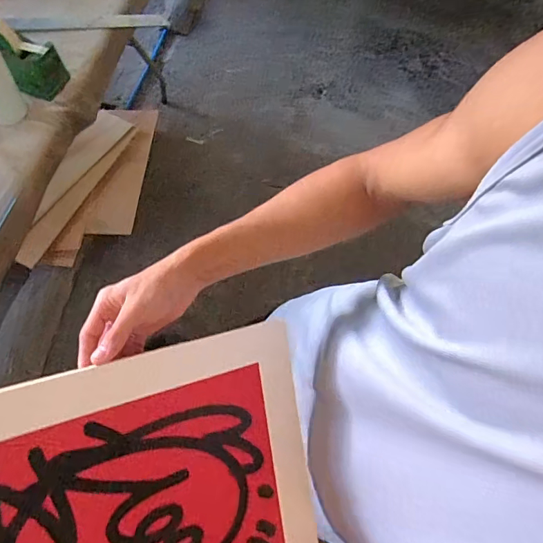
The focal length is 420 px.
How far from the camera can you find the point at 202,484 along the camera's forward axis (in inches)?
16.94

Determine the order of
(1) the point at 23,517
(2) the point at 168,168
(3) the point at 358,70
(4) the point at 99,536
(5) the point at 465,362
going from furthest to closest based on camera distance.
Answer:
(3) the point at 358,70 > (2) the point at 168,168 > (4) the point at 99,536 > (1) the point at 23,517 > (5) the point at 465,362

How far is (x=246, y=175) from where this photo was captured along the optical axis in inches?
71.65

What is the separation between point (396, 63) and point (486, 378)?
2083 mm

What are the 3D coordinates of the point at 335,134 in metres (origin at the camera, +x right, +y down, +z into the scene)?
(0.289, -0.642, 1.949)

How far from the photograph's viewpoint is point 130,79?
168.1cm

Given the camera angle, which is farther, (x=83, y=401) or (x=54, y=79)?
(x=54, y=79)

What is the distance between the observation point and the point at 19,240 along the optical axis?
1.268 m

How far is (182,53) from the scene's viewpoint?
6.232ft

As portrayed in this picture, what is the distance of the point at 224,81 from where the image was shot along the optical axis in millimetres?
1885

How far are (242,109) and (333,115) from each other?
16.35 inches

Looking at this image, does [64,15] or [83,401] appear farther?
[64,15]

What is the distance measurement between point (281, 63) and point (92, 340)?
6.086 ft

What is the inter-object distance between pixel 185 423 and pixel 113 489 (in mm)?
82

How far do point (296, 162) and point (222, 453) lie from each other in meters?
1.679

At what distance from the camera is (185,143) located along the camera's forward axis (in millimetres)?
1692

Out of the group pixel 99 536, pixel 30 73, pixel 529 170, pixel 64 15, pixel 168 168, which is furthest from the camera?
pixel 168 168

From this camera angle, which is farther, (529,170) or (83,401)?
(83,401)

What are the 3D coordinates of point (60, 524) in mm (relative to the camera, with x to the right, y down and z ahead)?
(-177, 208, 360)

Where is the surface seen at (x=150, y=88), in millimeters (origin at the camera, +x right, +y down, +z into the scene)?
(-517, -787, 1663)

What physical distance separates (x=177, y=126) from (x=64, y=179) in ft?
1.772

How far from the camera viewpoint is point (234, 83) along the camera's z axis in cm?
189.8

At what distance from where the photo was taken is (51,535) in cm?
35.6
